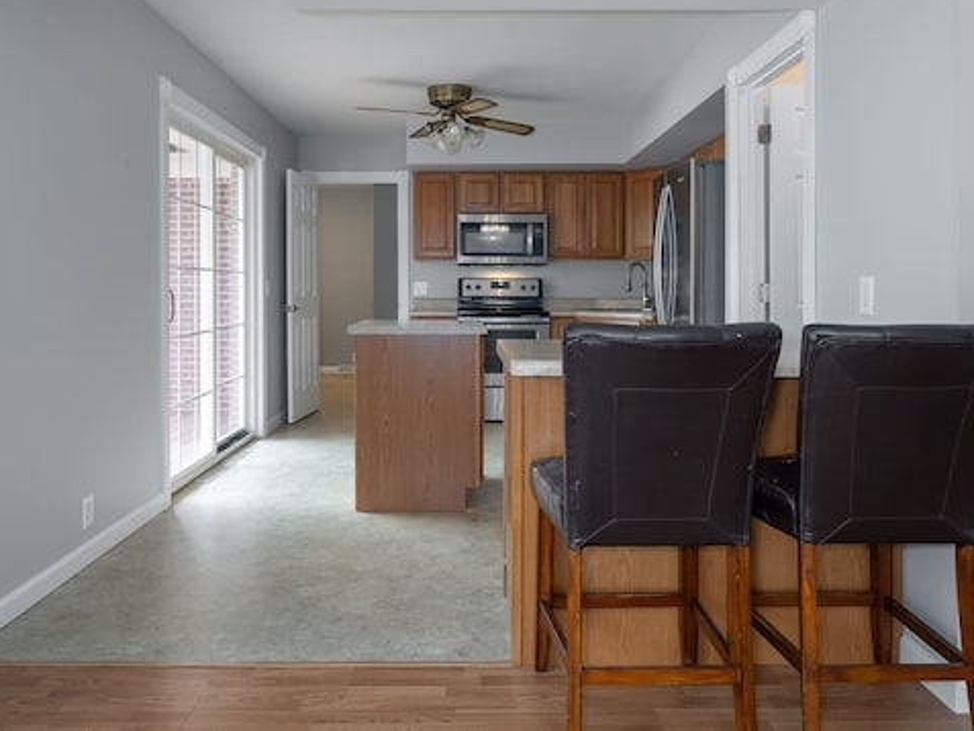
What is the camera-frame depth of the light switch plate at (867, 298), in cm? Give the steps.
Edge pixels: (866, 274), (866, 316)
Real size parallel to the image plane ≈ 12.2 cm
Size in the image = 316 - 274 = 42 px
Focal length ≈ 850 px
Distance from the camera = focal length · real size / size in the image = 850 · 12.2 / 42 = 246.9 cm
